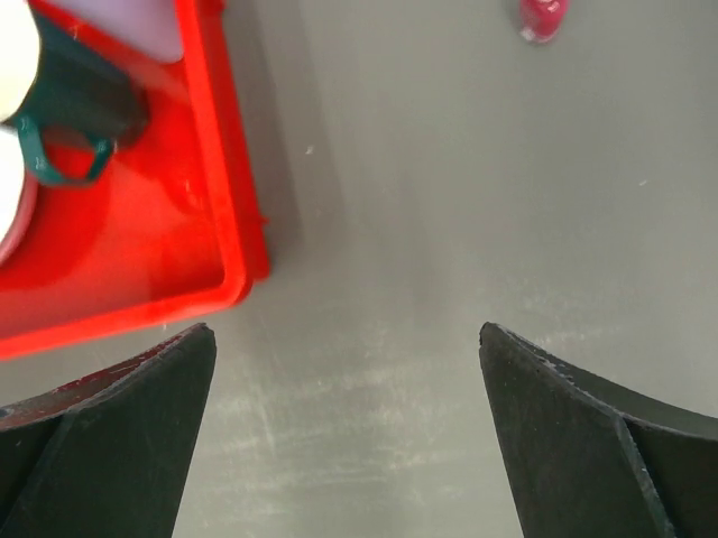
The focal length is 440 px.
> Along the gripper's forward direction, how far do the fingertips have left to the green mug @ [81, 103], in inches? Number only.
7.5
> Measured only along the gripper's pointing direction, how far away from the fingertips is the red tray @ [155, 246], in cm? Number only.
16.9
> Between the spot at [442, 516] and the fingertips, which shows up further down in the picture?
the spot at [442, 516]
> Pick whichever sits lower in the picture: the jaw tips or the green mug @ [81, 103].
the jaw tips
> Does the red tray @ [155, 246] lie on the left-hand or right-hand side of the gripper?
left
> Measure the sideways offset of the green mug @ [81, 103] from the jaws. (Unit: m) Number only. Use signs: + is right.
-0.179
